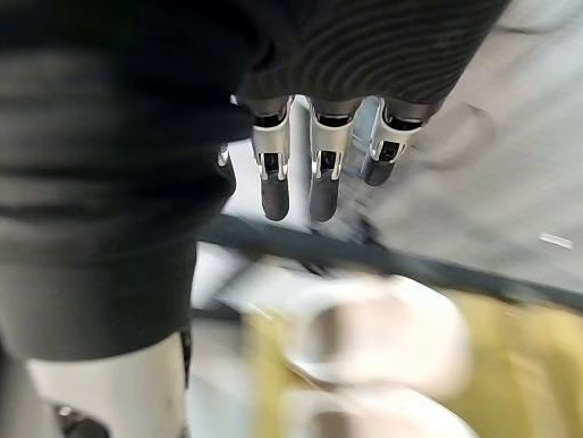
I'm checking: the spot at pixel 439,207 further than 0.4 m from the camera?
Yes
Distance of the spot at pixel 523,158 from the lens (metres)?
Around 0.674 m
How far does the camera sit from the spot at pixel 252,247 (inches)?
Around 10.2 in
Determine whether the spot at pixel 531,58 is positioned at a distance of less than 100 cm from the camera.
Yes
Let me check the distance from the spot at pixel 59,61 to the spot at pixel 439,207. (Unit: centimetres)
Around 89.2 cm
